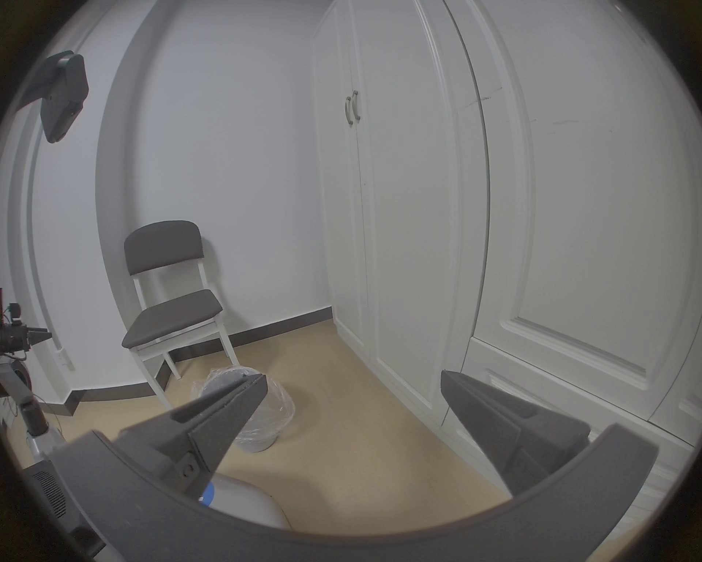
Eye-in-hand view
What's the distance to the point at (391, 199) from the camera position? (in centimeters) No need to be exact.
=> 46 centimeters
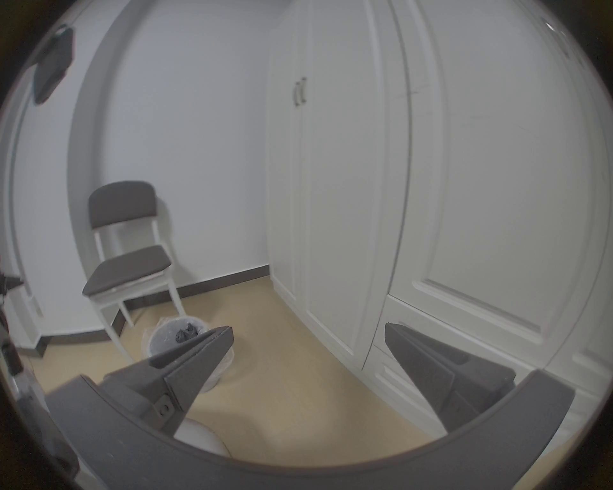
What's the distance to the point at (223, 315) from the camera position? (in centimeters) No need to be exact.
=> 87 centimeters
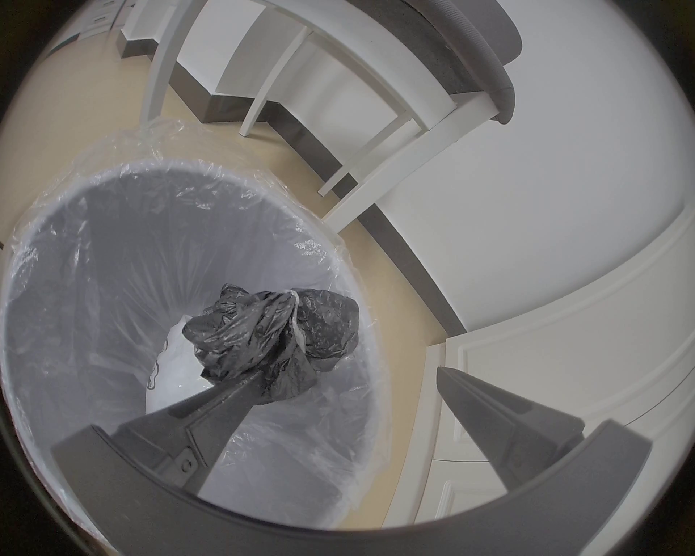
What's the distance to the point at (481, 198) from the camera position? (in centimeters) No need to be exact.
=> 50 centimeters
